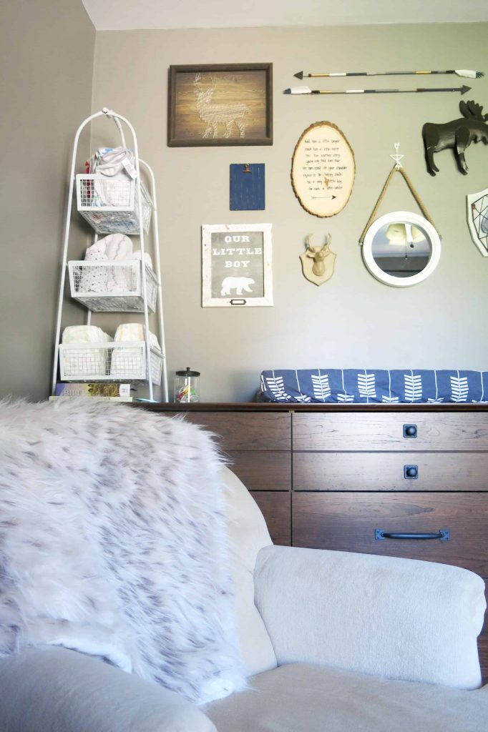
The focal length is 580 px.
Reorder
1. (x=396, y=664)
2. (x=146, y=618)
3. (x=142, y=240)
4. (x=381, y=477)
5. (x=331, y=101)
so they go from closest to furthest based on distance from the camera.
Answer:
(x=146, y=618) < (x=396, y=664) < (x=381, y=477) < (x=142, y=240) < (x=331, y=101)

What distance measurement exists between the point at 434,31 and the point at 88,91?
177cm

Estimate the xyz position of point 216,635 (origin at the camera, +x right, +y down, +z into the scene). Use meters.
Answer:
(-0.05, 0.44, 0.96)

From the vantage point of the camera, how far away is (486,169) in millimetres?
2836

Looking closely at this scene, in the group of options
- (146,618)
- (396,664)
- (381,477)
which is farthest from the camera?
(381,477)

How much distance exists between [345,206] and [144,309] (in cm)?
115

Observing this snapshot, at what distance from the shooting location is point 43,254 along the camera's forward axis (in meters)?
2.34

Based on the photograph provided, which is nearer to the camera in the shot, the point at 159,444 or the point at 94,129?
the point at 159,444

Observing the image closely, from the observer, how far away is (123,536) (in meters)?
0.91

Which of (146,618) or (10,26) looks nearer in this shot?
(146,618)

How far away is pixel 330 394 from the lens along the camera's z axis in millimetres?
2076

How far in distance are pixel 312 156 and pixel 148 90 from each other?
35.7 inches

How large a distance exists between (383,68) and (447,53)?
327 mm

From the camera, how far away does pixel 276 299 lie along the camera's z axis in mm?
2811

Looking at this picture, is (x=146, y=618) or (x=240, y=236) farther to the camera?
(x=240, y=236)

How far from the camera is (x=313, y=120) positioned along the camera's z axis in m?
2.91

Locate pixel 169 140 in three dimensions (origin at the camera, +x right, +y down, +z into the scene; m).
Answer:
(-0.37, -1.13, 2.89)

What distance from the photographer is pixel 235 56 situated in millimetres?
2953

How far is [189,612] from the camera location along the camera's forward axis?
3.02 ft

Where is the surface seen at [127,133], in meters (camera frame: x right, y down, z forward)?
(-0.59, -1.19, 2.95)

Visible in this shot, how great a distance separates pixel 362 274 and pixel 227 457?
49.8 inches

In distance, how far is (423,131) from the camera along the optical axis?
2.85 metres

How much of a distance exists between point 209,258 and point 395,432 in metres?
1.31
